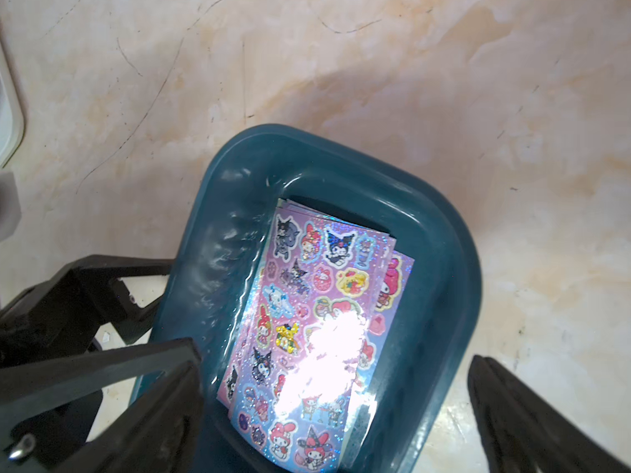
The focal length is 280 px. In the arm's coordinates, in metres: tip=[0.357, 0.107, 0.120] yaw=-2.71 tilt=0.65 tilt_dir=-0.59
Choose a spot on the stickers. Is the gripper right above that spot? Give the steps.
Stickers: at (318, 313)
Going straight down, the gripper lands at: (392, 308)
Offset right in the picture ~ -0.052 m
Offset up in the picture ~ -0.007 m
Picture right, in the arm's axes = (cos(yaw), sin(yaw)) = (cos(-2.71), sin(-2.71)) = (-0.908, -0.418)
Picture up, in the arm's axes = (-sin(yaw), cos(yaw)) = (0.418, -0.908)
Move = offset right * picture right + offset up * picture up = -0.052 * (-0.908, -0.418) + (-0.007) * (0.418, -0.908) = (0.044, 0.028) m
Target = tip + move = (0.357, 0.107) + (0.044, 0.028) = (0.401, 0.135) m
Length of the move = sqrt(0.044**2 + 0.028**2) = 0.052 m
Lined up (within 0.02 m)? 0.052 >= 0.02, so no
